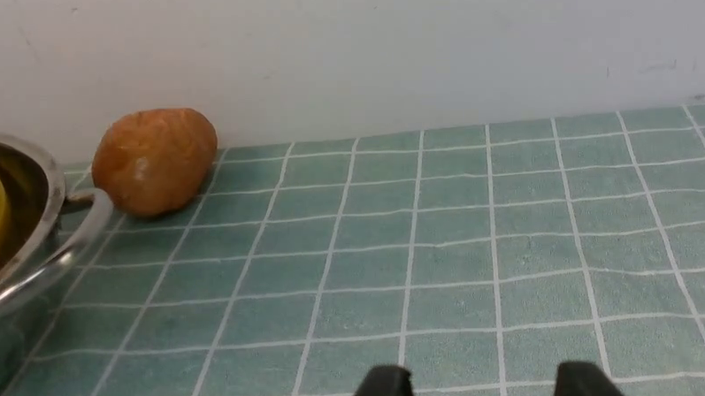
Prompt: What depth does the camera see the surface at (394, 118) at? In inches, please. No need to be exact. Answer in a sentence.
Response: From where the picture was taken, the surface at (394, 118) is about 24 inches away.

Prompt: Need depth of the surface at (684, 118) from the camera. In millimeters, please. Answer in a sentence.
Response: The surface at (684, 118) sits 551 millimeters from the camera.

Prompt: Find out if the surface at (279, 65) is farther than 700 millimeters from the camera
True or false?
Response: false

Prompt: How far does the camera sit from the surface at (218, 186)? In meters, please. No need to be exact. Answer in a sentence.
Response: The surface at (218, 186) appears at a camera distance of 0.58 meters.

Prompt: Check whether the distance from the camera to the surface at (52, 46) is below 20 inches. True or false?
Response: false

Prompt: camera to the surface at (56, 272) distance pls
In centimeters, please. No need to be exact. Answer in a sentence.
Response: Seen from the camera, the surface at (56, 272) lies at a depth of 37 centimeters.

